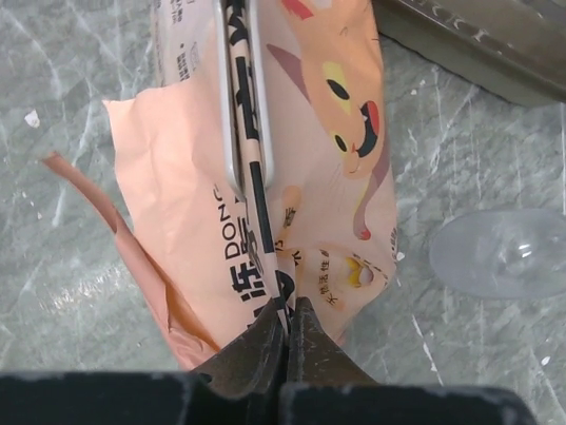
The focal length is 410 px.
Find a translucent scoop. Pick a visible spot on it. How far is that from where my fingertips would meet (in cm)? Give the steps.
Where the fingertips would meet: at (294, 305), depth ≈ 14.9 cm
Translucent scoop: at (516, 253), depth ≈ 31.3 cm
Ahead = object depth - fingertip depth = 31.3 - 14.9 = 16.4 cm
Right of the fingertips ≈ 16.3 cm
Down from the fingertips ≈ -1.9 cm
Distance = √(ahead² + right² + down²) = √(16.4² + 16.3² + (-1.9)²) = 23.2 cm
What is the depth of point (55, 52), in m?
0.262
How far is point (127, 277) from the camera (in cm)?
26.5
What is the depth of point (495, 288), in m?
0.309
